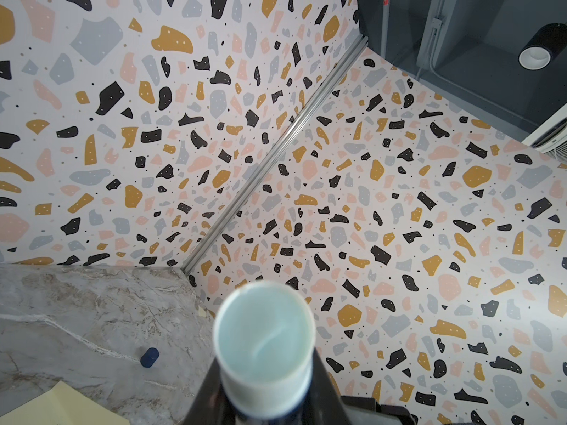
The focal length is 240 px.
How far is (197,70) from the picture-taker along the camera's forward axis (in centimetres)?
48.4

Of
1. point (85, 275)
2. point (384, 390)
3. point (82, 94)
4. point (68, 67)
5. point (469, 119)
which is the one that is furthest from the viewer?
point (469, 119)

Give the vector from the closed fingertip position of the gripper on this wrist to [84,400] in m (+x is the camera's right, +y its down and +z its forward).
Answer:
(-0.295, 0.209, 0.237)

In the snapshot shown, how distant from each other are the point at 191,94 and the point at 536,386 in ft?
3.175

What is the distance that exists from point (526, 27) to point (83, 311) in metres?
3.342

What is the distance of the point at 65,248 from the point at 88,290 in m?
0.102

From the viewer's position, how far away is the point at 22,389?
0.291m

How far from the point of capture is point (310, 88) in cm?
78.0

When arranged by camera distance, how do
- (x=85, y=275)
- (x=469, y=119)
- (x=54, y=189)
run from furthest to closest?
(x=469, y=119), (x=85, y=275), (x=54, y=189)

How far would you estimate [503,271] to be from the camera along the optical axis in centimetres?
61.6

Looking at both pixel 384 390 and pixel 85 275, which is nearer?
pixel 85 275

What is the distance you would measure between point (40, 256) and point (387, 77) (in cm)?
100.9

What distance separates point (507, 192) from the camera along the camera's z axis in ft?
2.149

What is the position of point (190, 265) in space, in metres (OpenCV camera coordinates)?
(-0.338, 0.182, 0.838)

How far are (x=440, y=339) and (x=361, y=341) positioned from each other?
7.54 inches

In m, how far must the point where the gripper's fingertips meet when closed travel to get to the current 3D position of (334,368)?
0.689

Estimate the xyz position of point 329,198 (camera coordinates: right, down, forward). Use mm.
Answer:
(143, -39, 768)

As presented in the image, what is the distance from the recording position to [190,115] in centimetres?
52.8

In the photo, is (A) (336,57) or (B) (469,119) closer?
(B) (469,119)

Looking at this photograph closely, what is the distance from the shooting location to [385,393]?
2.027 ft

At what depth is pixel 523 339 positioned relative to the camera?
22.57 inches

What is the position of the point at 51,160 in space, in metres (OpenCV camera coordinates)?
(-0.395, -0.083, 0.387)

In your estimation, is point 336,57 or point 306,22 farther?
point 336,57

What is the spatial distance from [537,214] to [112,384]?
0.986m

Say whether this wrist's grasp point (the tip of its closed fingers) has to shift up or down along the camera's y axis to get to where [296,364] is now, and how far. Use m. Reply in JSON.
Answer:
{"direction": "up", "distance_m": 0.020}

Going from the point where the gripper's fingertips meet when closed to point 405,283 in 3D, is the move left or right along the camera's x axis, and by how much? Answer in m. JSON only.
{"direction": "right", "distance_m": 0.340}

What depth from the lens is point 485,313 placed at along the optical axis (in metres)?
0.605
